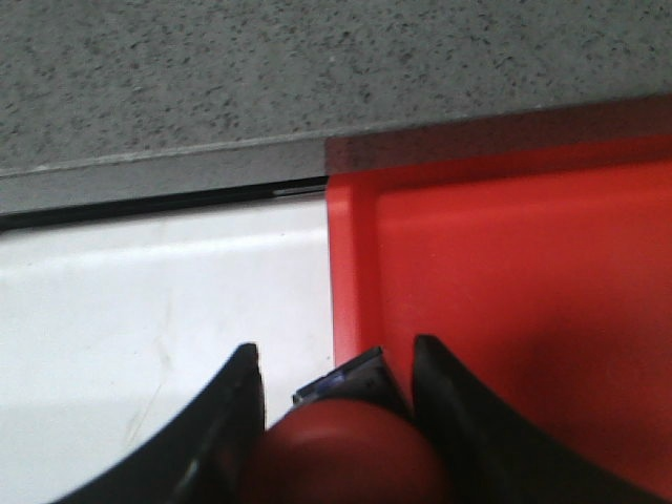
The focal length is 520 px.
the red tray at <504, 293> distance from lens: 271mm
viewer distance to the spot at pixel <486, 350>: 265mm
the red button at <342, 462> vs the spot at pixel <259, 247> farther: The spot at pixel <259, 247>
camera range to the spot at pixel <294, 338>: 282mm
